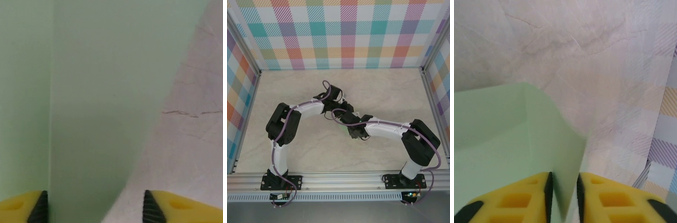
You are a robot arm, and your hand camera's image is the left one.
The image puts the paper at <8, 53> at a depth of 11.6 cm.
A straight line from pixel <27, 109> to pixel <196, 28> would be 8.5 cm long.
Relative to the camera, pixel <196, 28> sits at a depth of 13.2 cm.
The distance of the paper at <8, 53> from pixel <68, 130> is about 4.2 cm.
